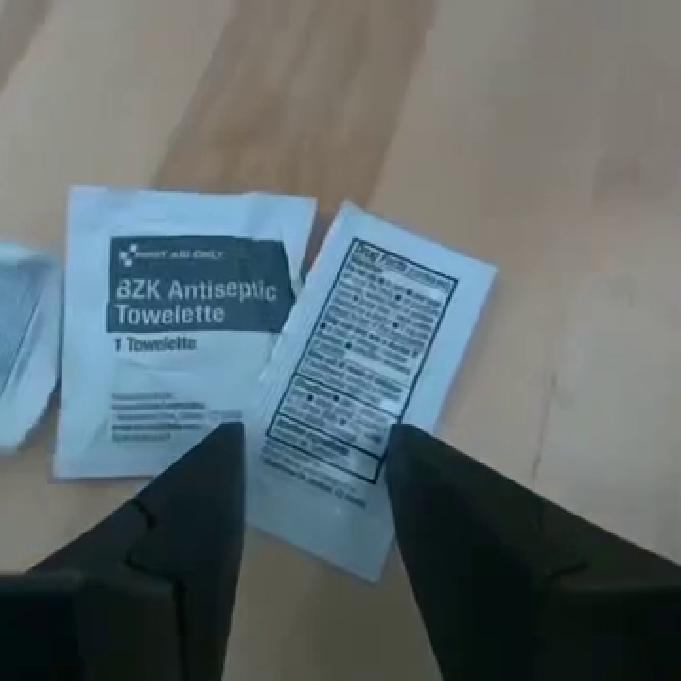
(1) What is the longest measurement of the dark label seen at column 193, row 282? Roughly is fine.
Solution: 3 centimeters.
